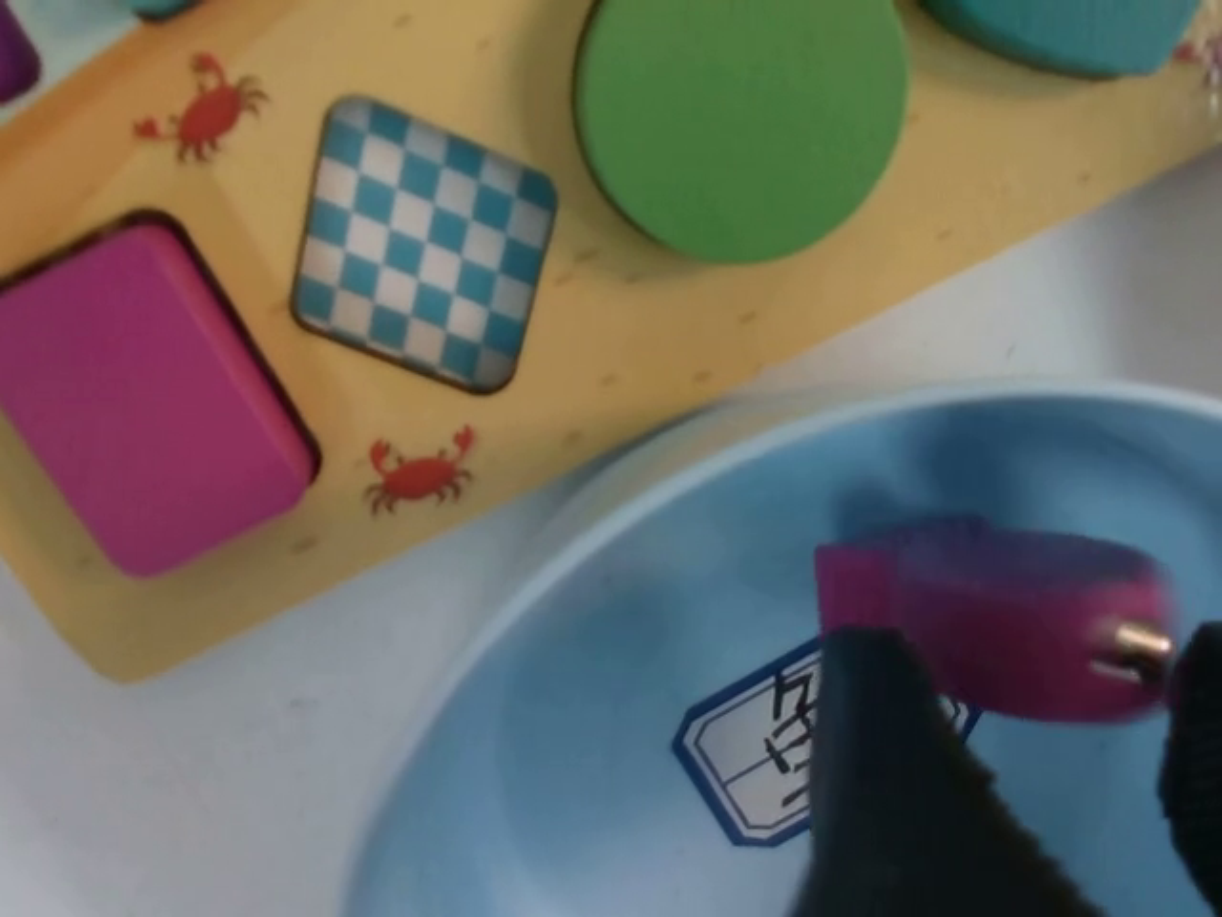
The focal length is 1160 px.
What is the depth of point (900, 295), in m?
0.141
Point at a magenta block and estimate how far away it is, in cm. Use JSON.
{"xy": [144, 392], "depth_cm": 12.6}
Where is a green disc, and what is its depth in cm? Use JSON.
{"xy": [743, 115], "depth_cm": 12.3}
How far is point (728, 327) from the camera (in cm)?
14.0
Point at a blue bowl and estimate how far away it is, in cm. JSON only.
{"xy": [575, 726], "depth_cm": 15.4}
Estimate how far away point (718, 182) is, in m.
0.125
